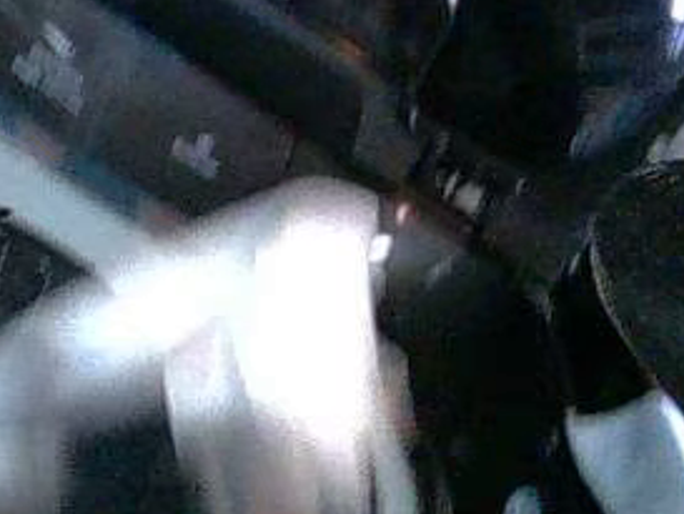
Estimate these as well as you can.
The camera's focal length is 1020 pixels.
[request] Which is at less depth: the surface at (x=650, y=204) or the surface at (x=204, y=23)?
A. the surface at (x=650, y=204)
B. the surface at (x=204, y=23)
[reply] A
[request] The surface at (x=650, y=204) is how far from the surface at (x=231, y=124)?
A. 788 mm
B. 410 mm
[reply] B
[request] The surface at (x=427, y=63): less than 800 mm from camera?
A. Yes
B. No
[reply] A
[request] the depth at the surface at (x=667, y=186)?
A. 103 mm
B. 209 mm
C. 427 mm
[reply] A
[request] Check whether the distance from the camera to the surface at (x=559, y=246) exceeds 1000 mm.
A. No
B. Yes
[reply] A
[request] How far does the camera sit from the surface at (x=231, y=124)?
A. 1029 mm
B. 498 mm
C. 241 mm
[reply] B
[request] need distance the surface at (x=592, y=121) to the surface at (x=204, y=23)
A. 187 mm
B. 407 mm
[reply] A
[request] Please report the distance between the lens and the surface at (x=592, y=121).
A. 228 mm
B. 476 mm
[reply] B
